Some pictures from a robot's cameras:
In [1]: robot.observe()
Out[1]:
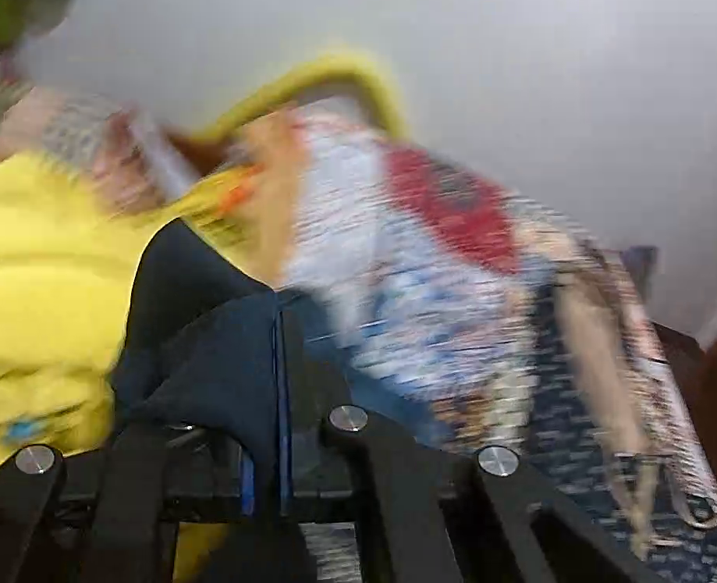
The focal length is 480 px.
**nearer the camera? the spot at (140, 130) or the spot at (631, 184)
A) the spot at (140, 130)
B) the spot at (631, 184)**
A) the spot at (140, 130)

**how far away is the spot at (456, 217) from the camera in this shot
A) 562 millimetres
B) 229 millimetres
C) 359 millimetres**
A) 562 millimetres

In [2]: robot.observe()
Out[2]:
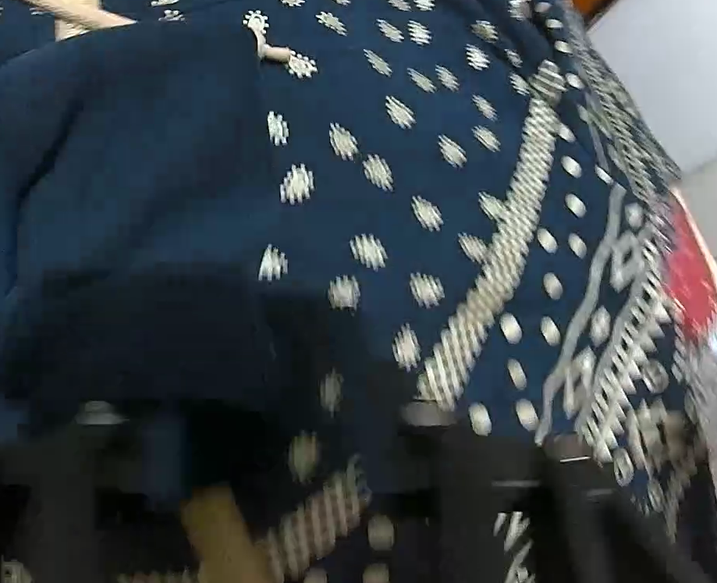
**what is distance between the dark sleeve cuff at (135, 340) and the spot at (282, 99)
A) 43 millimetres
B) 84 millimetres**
B) 84 millimetres

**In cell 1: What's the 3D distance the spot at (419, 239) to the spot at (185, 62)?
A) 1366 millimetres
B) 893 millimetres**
B) 893 millimetres

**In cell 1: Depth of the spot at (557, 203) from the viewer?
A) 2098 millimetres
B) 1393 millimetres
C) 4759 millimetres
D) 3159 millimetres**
B) 1393 millimetres

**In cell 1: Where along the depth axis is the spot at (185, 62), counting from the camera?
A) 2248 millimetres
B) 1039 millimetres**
B) 1039 millimetres

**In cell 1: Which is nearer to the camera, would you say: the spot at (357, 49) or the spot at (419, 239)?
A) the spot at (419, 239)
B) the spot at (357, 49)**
A) the spot at (419, 239)

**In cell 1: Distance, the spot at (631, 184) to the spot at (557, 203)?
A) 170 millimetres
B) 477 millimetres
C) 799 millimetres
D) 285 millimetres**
D) 285 millimetres

